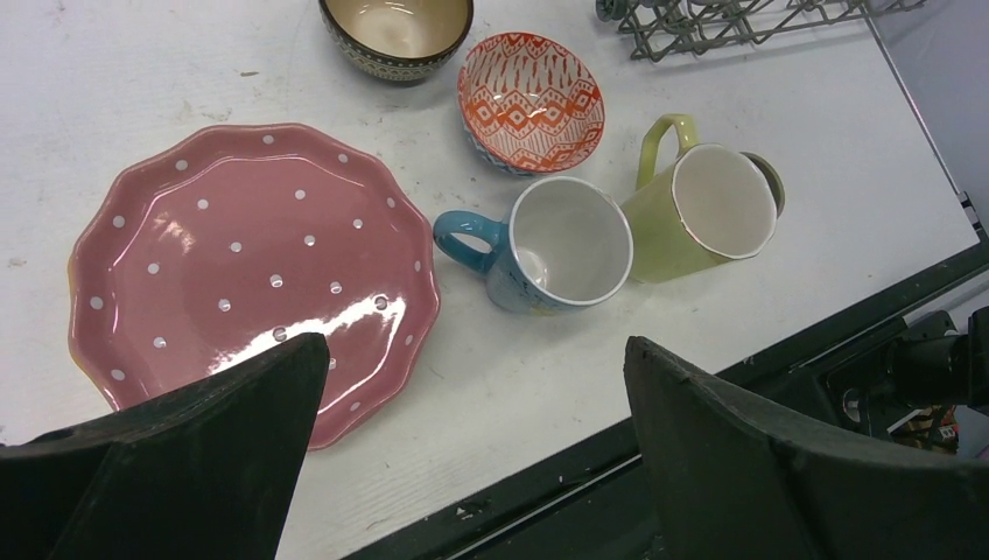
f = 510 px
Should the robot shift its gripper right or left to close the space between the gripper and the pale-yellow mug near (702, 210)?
Right
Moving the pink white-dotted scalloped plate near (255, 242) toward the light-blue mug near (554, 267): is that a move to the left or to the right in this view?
Right
